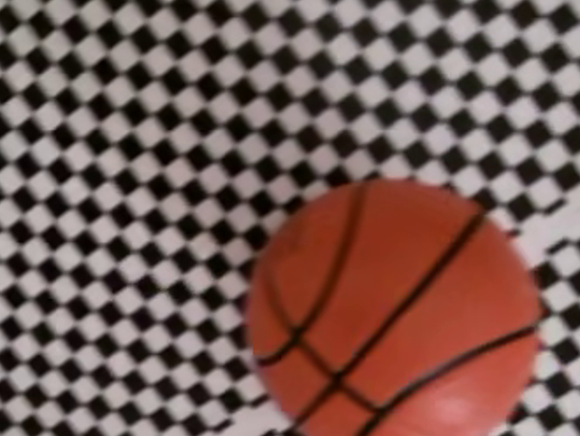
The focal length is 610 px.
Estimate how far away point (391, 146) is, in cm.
16.5
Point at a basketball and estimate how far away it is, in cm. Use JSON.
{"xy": [394, 303], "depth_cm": 11.5}
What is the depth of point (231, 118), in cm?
16.6
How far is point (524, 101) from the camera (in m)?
0.161
